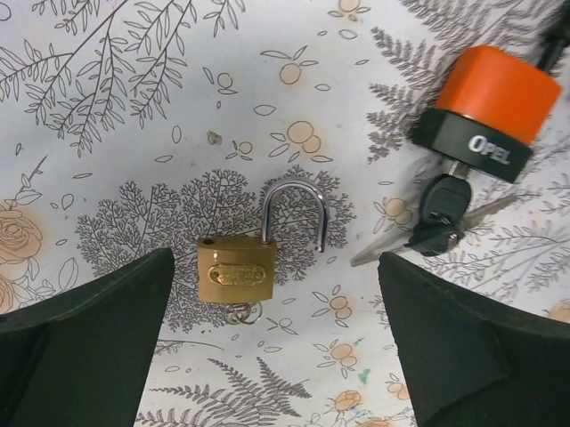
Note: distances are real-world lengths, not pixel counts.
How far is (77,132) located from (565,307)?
0.906 ft

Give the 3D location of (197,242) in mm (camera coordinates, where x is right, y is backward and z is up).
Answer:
(-39, -169, -12)

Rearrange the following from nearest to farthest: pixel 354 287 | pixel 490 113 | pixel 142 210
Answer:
pixel 490 113 → pixel 142 210 → pixel 354 287

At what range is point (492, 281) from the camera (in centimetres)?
19.3

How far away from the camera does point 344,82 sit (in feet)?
0.471

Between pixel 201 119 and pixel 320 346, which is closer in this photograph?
pixel 201 119

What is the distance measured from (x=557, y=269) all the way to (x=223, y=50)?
20.9 cm

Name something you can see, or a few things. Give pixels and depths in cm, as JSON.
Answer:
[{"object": "key", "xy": [443, 197], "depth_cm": 15.0}]

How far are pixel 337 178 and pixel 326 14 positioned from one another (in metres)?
0.067

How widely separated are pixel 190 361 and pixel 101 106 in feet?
0.472

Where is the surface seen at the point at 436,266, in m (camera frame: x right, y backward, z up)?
(0.085, -0.186, -0.027)

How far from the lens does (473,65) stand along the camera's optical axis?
0.130 m

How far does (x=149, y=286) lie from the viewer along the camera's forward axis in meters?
0.124

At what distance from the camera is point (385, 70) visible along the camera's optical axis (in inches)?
5.62

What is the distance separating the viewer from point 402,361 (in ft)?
0.400

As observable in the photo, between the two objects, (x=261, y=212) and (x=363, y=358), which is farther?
(x=363, y=358)

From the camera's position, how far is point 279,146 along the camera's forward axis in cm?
15.3

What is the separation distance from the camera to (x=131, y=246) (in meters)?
0.168
